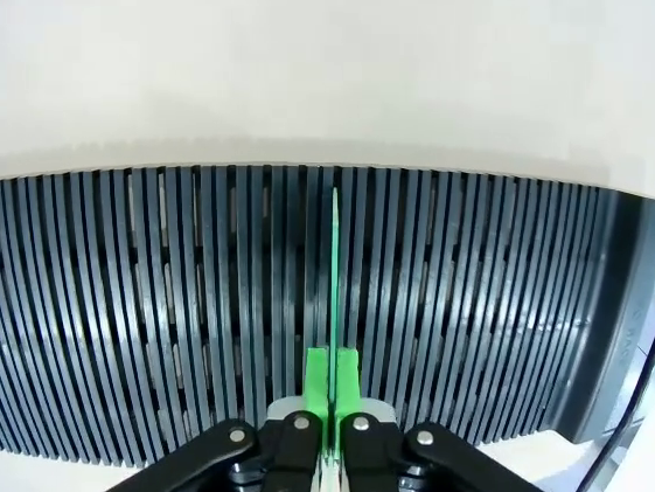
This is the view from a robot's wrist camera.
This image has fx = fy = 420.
So is point (598,253) further from the camera than 39cm, would you say? Reply YES or NO. NO.
Camera distance of point (110,436) in centimeters? Digits only. 20.6
I'd like the distance from the camera to point (257,55). Measure in centimeters. Digits only. 18.7
distance from camera to point (433,168) in centimeters? Digits only. 19.6
Work out how far point (98,187) is from the camera's viewpoint. Measure in centimeters. Digits only. 17.4
distance from point (98,187) to point (598,253) in centimeters? Digits only. 28.2
I'd like to know the distance between point (97,7) and point (257,55). Measure in centimeters. Digits only. 9.0
